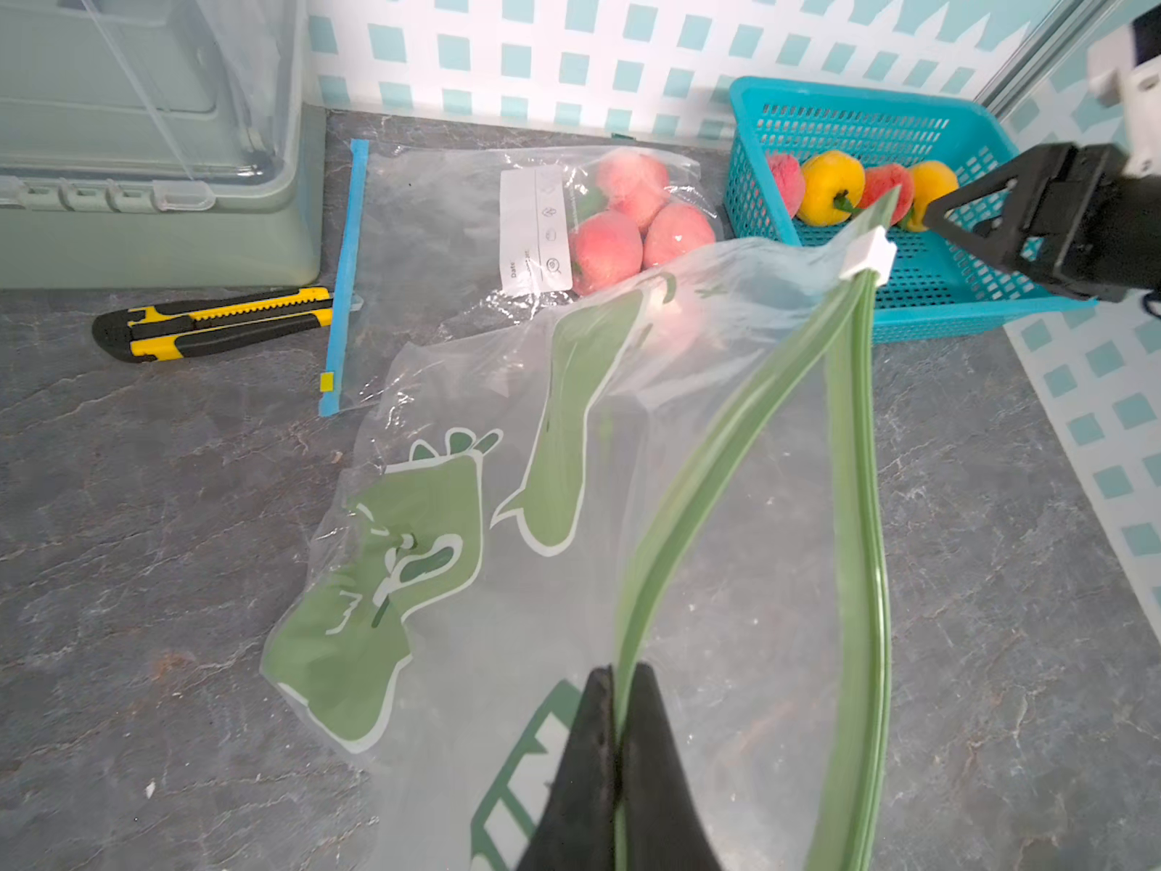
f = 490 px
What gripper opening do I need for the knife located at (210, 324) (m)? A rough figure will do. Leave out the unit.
0.04
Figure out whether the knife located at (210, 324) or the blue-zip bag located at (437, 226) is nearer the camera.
knife
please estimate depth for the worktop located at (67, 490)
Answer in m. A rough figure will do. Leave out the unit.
0.30
